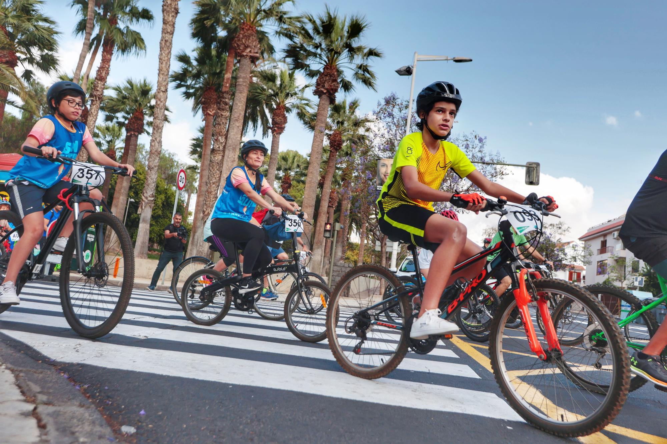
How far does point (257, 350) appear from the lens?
395cm

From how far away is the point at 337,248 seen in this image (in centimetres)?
3731

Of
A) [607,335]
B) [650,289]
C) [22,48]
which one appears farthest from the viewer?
[650,289]

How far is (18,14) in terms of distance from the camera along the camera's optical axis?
23.4 m

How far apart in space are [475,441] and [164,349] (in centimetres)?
237

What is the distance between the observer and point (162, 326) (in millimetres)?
4922

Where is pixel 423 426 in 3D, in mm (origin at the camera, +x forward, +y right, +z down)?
(2301, 434, 992)

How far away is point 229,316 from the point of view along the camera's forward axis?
256 inches

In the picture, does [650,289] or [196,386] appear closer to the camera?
[196,386]

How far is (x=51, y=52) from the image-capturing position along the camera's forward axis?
86.4 ft

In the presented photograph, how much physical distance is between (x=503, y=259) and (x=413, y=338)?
0.76 m

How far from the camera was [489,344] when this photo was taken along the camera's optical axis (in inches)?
109

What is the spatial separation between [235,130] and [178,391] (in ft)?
51.5

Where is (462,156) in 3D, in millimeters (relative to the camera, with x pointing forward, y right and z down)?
(3576, 973, -492)

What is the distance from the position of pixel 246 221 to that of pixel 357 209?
88.3 ft

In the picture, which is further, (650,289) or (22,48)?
(650,289)

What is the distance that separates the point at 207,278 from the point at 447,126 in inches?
136

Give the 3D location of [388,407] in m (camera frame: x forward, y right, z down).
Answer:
(2.58, 0.30, 1.01)

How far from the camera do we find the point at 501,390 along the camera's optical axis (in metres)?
2.70

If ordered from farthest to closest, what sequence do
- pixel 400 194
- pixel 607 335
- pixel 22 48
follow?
pixel 22 48 > pixel 400 194 > pixel 607 335

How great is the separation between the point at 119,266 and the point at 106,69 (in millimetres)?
23873

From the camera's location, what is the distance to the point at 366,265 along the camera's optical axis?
3.66 meters

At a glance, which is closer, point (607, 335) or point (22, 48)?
point (607, 335)
